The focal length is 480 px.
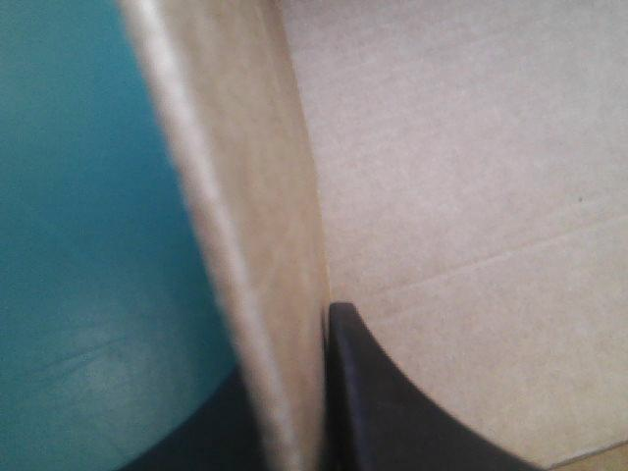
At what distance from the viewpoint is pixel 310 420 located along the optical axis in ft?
0.294

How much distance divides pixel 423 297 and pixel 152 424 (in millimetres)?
110

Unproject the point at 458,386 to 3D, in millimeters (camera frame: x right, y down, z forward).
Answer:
(56, 66, 185)

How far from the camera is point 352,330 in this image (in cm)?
10.0

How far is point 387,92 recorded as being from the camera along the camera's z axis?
0.179m

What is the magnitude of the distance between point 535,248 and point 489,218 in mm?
21

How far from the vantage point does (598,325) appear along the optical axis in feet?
0.610

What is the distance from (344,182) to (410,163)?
2.5 cm

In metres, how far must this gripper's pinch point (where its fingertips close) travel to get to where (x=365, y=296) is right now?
0.067

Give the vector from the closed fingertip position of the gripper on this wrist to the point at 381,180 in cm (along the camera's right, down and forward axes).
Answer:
(2.5, -4.3, 6.1)

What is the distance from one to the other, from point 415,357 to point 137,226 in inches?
4.45

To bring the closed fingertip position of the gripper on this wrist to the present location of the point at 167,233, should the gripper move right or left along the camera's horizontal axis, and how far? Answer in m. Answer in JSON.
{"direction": "left", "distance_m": 0.052}

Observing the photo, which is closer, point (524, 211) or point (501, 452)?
point (501, 452)

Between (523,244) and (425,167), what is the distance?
48mm

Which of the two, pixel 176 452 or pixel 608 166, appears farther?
pixel 608 166

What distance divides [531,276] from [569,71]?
0.253 ft

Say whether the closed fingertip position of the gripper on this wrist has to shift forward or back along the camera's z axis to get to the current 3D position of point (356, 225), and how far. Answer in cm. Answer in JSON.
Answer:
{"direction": "forward", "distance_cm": 6.2}

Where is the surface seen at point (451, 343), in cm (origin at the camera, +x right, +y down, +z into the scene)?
(5.4, 5.1, 18.6)

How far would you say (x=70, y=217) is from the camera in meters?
0.172

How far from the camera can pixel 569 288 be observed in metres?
0.186

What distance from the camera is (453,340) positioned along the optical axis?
186 mm

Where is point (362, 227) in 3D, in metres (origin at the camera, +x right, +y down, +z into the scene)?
(0.020, 0.006, 0.182)

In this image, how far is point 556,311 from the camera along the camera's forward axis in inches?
7.35

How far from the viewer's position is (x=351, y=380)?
3.23 inches
